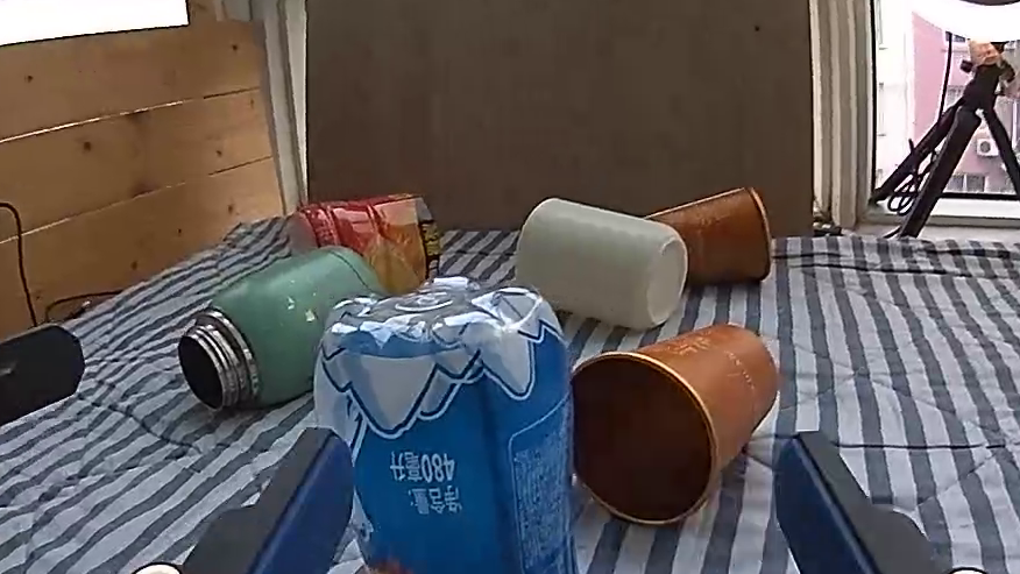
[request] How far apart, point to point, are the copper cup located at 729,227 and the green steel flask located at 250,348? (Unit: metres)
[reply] 0.329
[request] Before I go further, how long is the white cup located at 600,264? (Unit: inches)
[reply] 4.4
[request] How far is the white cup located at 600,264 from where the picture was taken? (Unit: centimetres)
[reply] 45.4
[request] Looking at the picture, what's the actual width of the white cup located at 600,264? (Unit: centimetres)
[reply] 7.0
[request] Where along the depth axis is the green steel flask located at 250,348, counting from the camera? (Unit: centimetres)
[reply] 36.1
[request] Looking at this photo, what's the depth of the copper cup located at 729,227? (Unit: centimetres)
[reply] 50.5
